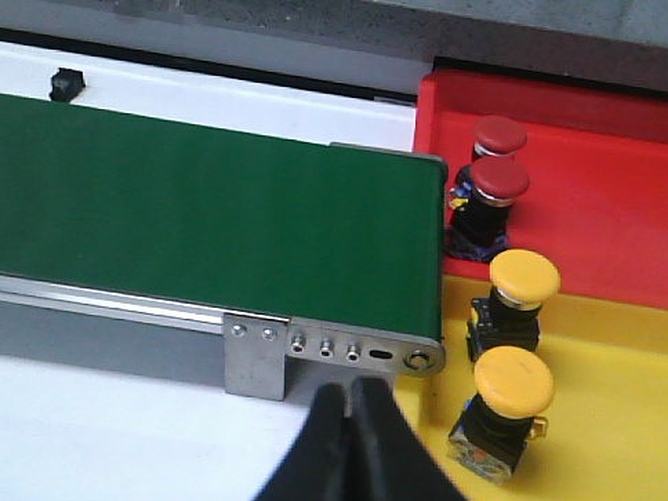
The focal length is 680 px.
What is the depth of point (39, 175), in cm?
39.8
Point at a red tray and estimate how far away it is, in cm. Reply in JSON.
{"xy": [657, 202], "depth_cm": 54.6}
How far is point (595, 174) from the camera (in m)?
0.564
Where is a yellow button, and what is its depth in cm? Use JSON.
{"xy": [512, 381], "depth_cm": 31.8}
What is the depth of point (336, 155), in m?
0.439
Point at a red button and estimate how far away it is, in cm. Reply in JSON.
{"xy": [500, 134], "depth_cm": 45.9}
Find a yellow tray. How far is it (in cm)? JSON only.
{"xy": [657, 485], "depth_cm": 36.8}
